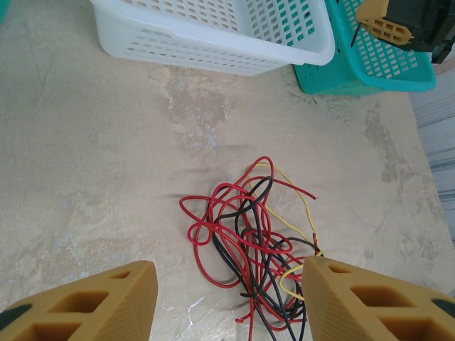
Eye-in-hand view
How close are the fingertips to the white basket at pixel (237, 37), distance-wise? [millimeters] 195 mm
